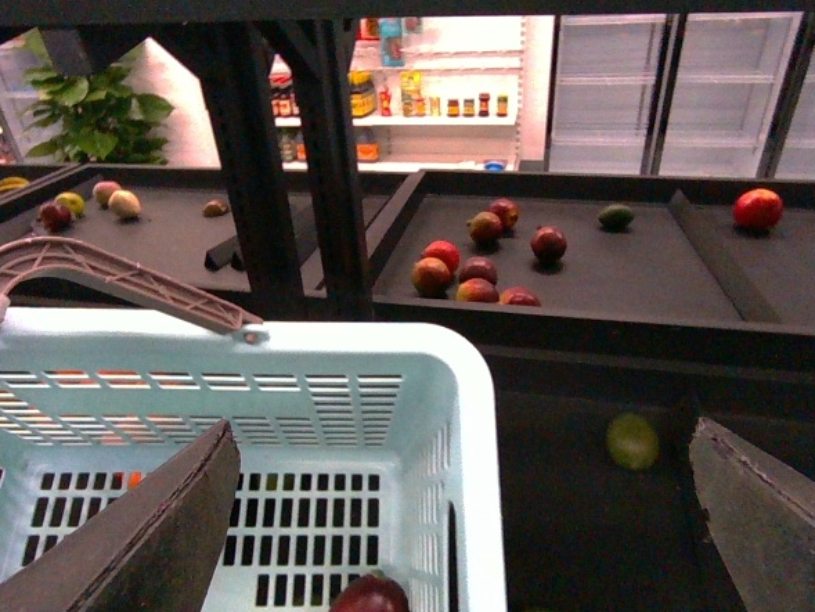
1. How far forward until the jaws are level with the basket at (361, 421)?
Still 231 millimeters.
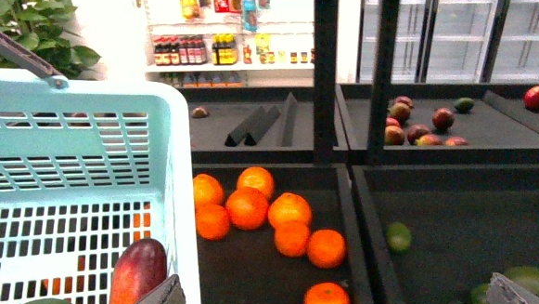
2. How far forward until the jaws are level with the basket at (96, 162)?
Still 343 millimeters.
